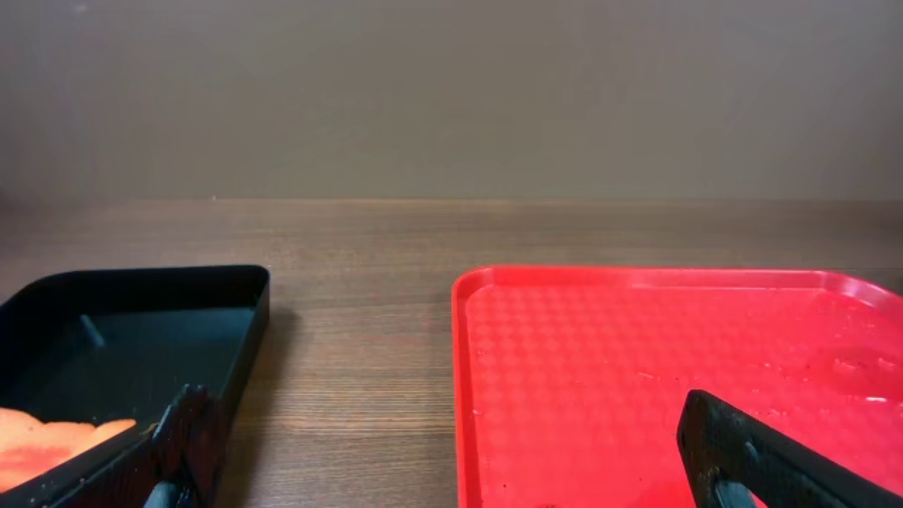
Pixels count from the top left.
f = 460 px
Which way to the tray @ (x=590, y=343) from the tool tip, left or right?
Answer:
right
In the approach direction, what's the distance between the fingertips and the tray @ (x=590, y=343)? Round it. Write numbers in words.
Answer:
twenty-three centimetres
